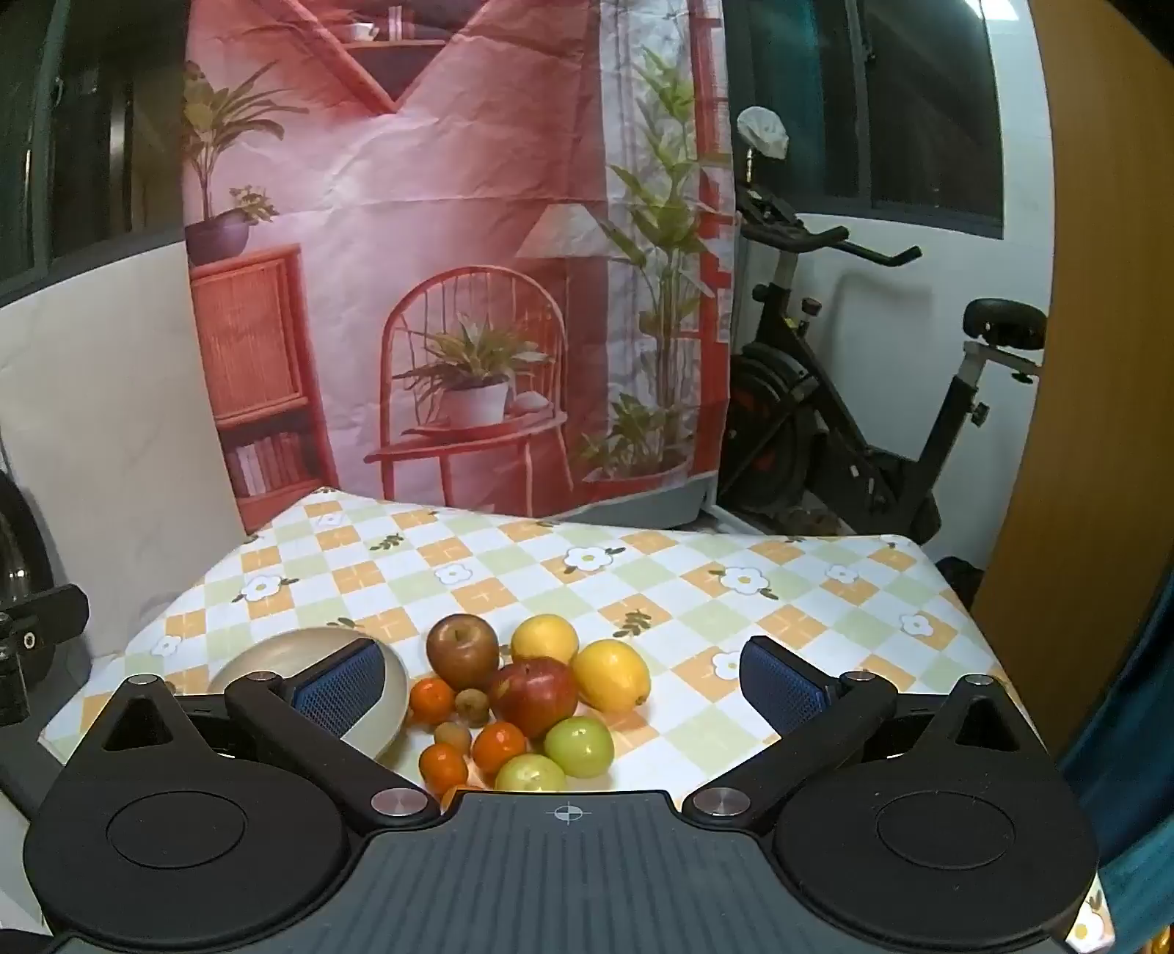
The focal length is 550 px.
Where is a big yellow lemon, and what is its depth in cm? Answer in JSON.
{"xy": [548, 634], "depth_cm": 43.9}
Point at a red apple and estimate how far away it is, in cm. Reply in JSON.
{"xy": [532, 693], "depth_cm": 37.3}
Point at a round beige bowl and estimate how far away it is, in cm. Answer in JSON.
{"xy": [295, 650], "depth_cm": 46.2}
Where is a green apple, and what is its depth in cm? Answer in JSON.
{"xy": [580, 743], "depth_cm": 34.8}
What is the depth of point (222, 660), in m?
0.462
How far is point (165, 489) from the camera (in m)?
1.076
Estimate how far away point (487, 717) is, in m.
0.413
